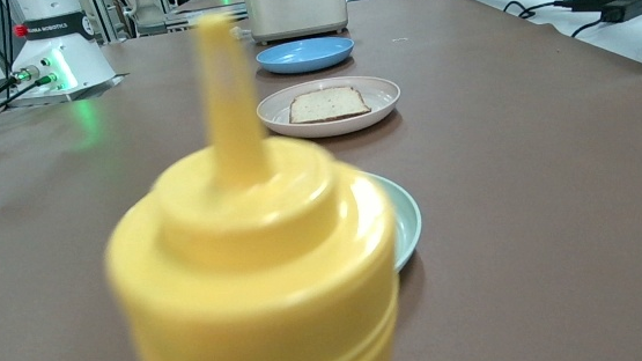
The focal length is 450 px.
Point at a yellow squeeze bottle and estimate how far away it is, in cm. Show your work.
Pixel: (252, 271)
Edges: (108, 267), (392, 267)
Size in pixels = 392 − 108 = 284 px
True size ≈ 5.6 cm
Distance = focal length × true size / size in pixels = 450 × 5.6 / 284 = 8.9 cm
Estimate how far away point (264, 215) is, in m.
0.081
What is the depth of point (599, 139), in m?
0.463
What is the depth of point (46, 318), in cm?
34.4
